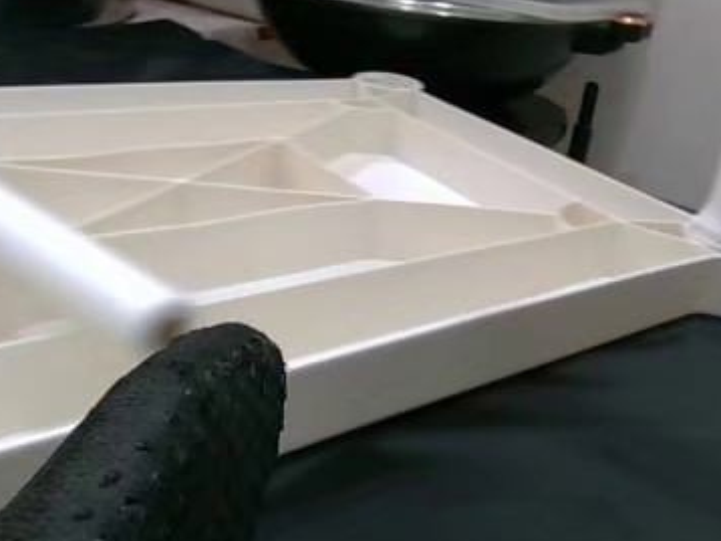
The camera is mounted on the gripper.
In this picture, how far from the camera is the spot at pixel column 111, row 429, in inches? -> 2.9 in
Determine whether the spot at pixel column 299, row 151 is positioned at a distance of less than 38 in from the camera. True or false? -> true
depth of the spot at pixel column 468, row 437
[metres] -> 0.277 m
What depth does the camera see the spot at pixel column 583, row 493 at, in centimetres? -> 26.1 cm
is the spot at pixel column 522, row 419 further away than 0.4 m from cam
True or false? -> false
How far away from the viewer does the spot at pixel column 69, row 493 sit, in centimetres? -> 6.6 cm
